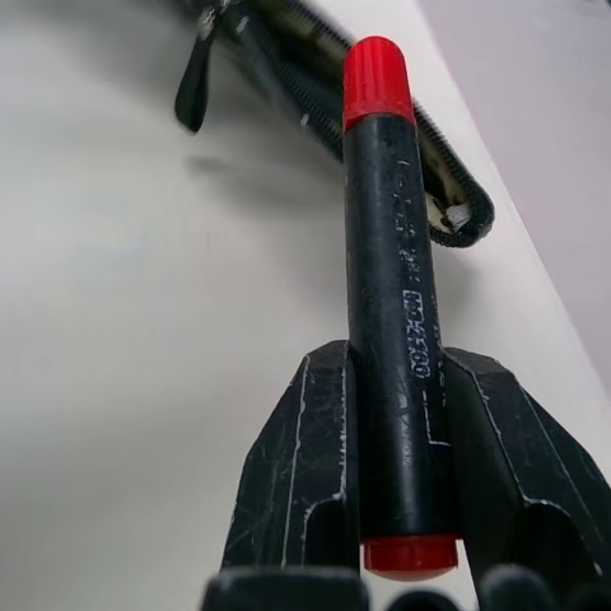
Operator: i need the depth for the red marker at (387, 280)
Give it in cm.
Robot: approximately 9.4 centimetres
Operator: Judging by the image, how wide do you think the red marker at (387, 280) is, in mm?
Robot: approximately 17 millimetres
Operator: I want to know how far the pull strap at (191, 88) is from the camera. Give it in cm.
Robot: approximately 21.1 centimetres
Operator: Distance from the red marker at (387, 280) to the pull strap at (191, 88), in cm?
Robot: approximately 16.5 centimetres
